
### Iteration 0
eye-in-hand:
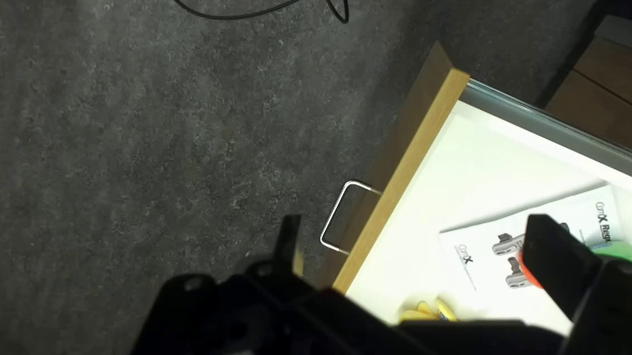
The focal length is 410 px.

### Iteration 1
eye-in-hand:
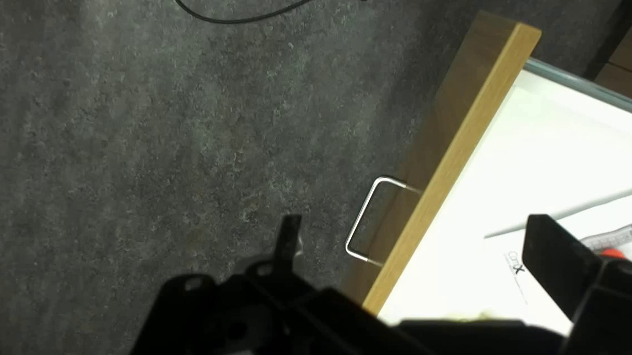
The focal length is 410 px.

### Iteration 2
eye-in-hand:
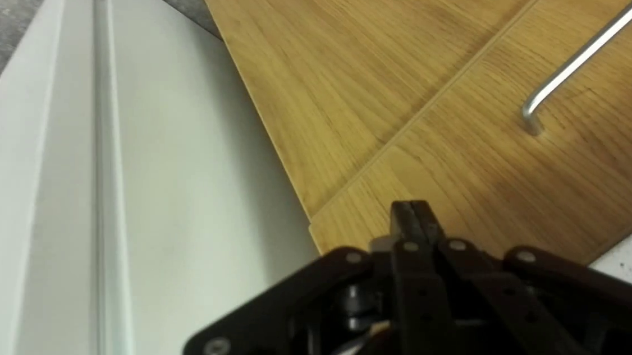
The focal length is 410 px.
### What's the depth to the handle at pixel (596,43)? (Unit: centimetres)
21.8 centimeters

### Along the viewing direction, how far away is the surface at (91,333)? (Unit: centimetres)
22.2 centimeters

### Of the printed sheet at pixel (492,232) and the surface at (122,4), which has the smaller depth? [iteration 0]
the printed sheet at pixel (492,232)

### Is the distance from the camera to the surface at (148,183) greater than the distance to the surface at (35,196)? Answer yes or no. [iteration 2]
yes

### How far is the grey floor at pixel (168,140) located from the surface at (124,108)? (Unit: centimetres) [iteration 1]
17.0 centimeters

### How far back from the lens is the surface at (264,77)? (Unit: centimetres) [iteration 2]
50.6 centimeters

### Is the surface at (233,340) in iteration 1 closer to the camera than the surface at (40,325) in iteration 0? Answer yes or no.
yes

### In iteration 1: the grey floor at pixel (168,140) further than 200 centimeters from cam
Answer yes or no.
no

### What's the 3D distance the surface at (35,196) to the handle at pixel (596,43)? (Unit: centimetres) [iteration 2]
34.3 centimeters

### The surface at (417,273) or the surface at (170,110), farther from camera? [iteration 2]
the surface at (170,110)

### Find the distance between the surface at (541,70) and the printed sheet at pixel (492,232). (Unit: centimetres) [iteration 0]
76.6 centimeters

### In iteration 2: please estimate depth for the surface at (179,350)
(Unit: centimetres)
25.0 centimeters

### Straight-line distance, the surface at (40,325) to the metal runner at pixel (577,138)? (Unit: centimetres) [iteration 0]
251.0 centimeters

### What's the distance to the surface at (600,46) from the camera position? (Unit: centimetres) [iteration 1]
98.0 centimeters

